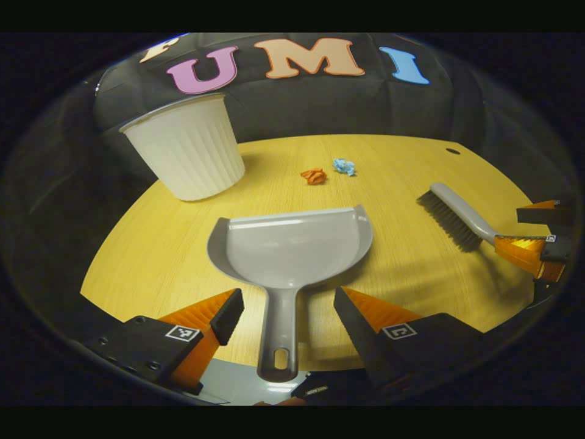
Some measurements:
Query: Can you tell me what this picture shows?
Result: It shows robot grippers over a wooden table set up for cleaning, with a dustpan, a brush, a bin and two crumpled scraps.
Query: Tell me how far into the scene the blue scrap at x=344, y=166 sits, measured from the camera. Give it in mm. Reply in plain English.
Result: The depth is 403 millimetres.
Query: Tell me the distance from the camera to the dustpan at x=290, y=247. Give it in mm. Reply in plain English.
Result: Around 260 millimetres.
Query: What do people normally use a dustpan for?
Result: It is used to collect dirt and debris swept up from a surface.
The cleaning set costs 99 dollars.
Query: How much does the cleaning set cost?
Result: 99 dollars
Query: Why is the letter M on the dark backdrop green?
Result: The letter M isn't green; it is a peach-orange colour.
Query: Figure out whether the orange scrap at x=314, y=176 or the white ribbed garbage bin at x=184, y=150 is nearer the camera. Reply in plain English.
Result: The white ribbed garbage bin is closest.
